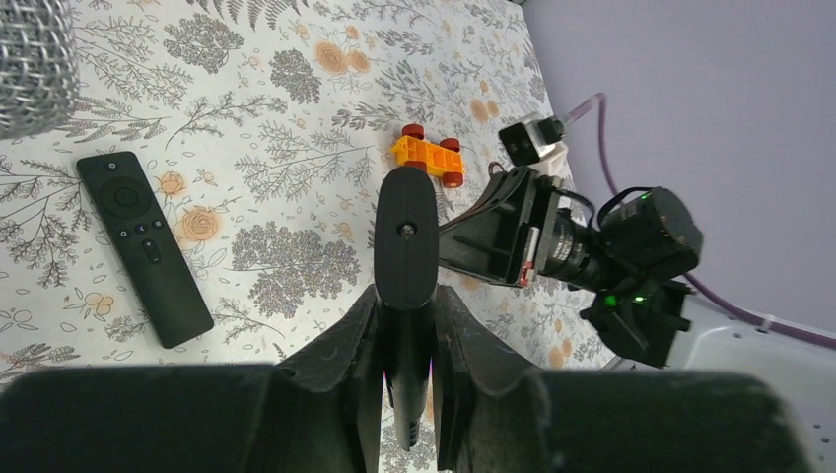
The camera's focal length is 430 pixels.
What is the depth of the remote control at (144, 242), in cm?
31.6
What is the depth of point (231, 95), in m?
0.396
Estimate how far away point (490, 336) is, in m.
0.095
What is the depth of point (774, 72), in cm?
61.8
